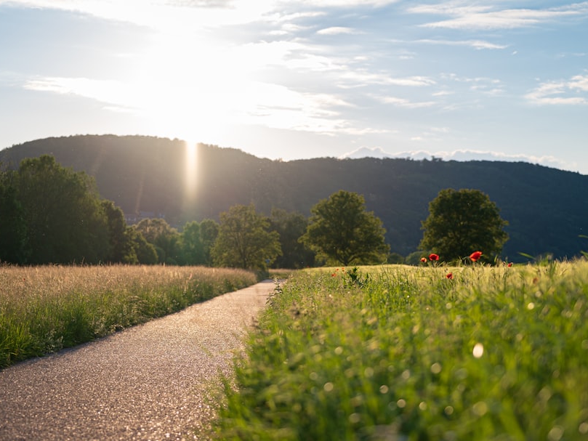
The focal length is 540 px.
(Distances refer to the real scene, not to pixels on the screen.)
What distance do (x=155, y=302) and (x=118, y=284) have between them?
109cm

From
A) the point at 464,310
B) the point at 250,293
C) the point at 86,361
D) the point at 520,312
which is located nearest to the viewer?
the point at 520,312

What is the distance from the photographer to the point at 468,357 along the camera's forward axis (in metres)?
2.74

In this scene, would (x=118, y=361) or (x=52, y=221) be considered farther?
(x=52, y=221)

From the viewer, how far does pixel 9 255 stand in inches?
1762

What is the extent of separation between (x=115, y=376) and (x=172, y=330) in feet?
13.9

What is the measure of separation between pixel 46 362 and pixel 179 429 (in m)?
3.92

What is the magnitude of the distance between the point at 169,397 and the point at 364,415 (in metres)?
4.12

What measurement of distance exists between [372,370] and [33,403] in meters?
4.57

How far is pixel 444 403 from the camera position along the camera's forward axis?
236 cm

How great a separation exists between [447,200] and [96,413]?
4399 centimetres

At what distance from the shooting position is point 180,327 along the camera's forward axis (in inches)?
465

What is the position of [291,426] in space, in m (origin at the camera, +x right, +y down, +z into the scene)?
(-0.01, 1.13, 2.95)

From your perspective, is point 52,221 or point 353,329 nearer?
point 353,329

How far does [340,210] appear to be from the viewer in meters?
54.6

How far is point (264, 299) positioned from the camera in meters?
19.2

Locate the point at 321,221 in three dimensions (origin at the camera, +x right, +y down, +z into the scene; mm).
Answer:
(2857, 81, 54739)

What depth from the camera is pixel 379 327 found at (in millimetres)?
3869

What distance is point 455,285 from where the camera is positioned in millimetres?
6014

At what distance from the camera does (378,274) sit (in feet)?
29.9

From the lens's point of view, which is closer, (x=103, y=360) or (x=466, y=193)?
(x=103, y=360)

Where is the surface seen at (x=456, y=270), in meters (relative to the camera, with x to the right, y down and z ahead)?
(2.39, 0.74, 7.79)

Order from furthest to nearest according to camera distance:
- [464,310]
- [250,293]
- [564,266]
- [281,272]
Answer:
[281,272] > [250,293] > [564,266] > [464,310]
